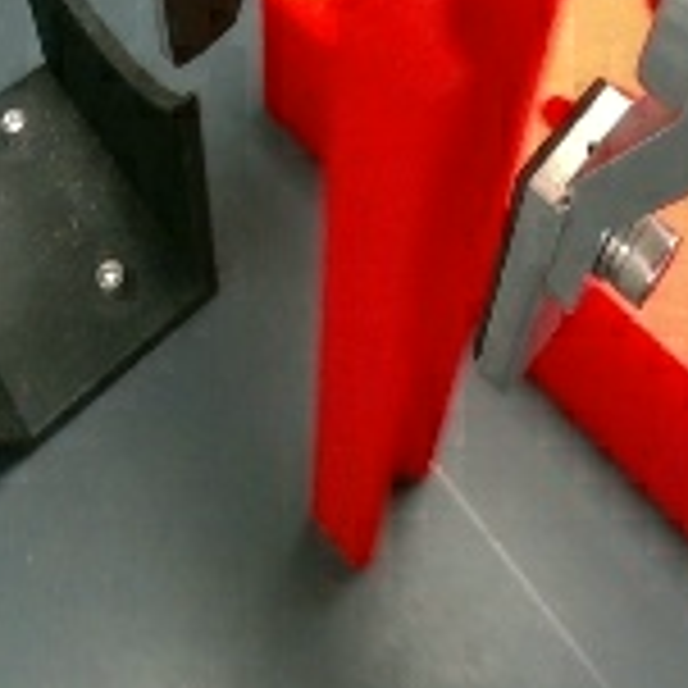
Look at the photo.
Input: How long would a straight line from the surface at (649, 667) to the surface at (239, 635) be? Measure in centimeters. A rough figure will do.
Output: I'd say 12 cm.
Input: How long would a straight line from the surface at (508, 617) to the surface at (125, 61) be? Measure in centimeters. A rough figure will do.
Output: I'd say 18 cm.
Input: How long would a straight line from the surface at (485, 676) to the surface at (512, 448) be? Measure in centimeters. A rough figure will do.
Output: I'd say 6 cm.
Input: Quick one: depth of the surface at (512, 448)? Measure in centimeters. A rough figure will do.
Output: Somewhere near 25 cm.
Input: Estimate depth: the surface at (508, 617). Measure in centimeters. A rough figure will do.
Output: Depth: 22 cm.
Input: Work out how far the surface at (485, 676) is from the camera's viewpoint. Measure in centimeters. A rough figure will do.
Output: Looks like 22 cm.
